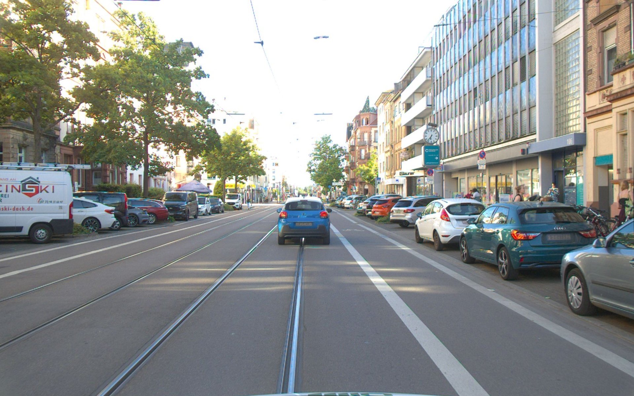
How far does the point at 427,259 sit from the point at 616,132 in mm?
11156

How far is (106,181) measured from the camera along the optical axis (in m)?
41.9

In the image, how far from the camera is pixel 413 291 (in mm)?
8698

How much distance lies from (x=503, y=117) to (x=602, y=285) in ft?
94.8

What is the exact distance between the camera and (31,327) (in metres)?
6.29

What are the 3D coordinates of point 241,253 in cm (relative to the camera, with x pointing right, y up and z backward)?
(-213, -149, -1414)

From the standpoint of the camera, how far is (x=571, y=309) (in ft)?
24.3

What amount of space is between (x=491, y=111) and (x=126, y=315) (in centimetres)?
3333

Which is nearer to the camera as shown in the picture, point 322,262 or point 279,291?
point 279,291

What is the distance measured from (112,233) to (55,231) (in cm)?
452

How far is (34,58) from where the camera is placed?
1801 cm

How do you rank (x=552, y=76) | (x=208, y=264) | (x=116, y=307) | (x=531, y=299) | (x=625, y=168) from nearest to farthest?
1. (x=116, y=307)
2. (x=531, y=299)
3. (x=208, y=264)
4. (x=625, y=168)
5. (x=552, y=76)

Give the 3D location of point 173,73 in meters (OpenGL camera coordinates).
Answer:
(-9.21, 7.13, -32.94)

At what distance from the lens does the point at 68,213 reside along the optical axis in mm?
18652

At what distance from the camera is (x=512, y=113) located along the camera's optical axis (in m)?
32.6

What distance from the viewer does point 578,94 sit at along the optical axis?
1042 inches

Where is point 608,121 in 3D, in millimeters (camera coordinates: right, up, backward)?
(11878, 2893, -22127)

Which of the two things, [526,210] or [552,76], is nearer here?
[526,210]

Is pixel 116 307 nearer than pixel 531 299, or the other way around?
pixel 116 307

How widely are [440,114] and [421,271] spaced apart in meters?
41.3

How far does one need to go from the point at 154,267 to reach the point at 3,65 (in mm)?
10199

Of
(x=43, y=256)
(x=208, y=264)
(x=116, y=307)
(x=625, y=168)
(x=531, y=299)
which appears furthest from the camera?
(x=625, y=168)

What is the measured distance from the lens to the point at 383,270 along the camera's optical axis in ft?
36.8
